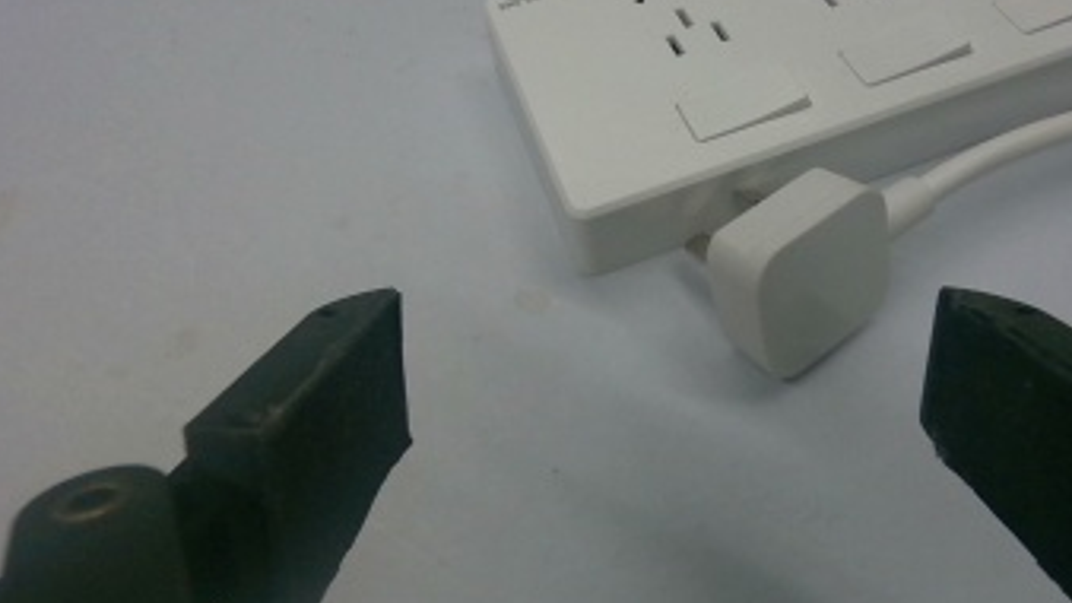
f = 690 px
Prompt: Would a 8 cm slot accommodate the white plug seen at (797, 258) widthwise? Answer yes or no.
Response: Yes.

